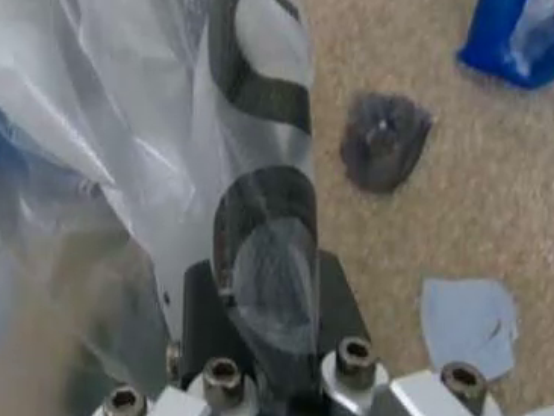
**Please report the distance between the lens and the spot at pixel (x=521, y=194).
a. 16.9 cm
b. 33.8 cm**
b

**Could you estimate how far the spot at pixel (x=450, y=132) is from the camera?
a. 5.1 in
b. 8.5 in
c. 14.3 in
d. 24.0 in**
c

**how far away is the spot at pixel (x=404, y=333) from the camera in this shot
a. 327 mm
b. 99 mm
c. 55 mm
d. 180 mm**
a

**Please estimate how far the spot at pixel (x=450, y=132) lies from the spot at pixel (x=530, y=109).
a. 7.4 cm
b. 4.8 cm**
b

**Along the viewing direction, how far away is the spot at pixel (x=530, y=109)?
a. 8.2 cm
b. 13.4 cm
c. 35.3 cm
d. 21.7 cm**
c

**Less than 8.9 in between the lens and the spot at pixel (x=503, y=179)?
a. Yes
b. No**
b

